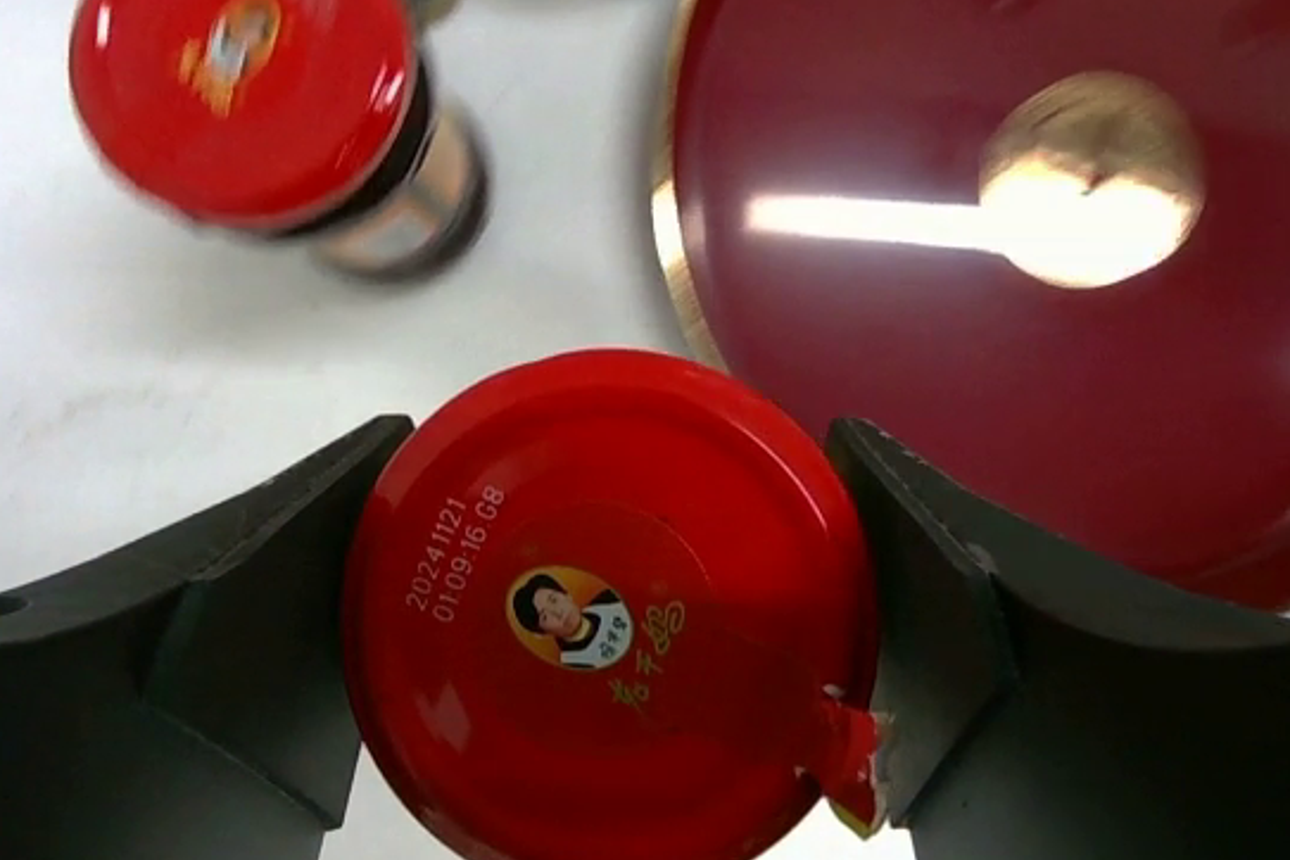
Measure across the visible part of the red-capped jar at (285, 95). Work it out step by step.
True size ≈ 6.2 cm
Edges: (124, 177), (410, 32)
Apparent size = √((410 - 124)² + (177 - 32)²) = 321 px
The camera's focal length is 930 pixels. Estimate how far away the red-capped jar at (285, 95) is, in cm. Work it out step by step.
Distance = focal length × true size / apparent size = 930 × 6.2 / 321 = 18.0 cm
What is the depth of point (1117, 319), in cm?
31.8
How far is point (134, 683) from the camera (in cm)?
7.2
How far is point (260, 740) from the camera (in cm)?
9.4
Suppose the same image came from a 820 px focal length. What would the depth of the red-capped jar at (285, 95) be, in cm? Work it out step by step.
Distance = focal length × true size / apparent size = 820 × 6.2 / 321 = 15.8 cm
